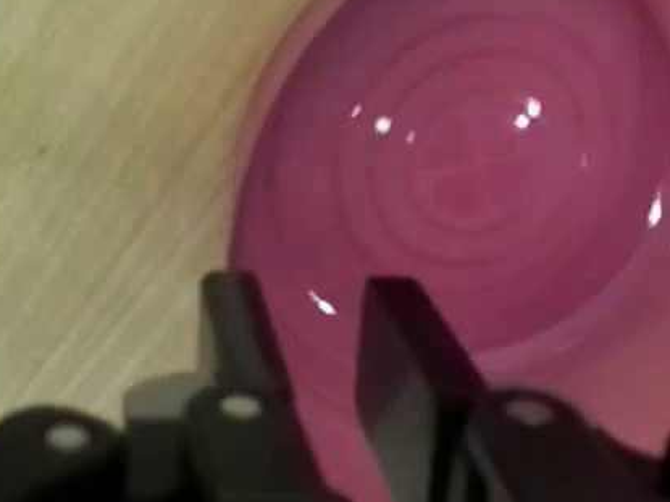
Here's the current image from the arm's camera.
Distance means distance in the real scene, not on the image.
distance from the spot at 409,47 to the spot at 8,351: 3.8 inches
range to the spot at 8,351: 9.0 inches
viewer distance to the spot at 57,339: 9.1 inches
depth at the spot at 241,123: 8.8 inches
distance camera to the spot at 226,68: 8.6 inches
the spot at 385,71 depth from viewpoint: 8.9 inches
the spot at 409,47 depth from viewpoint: 8.9 inches
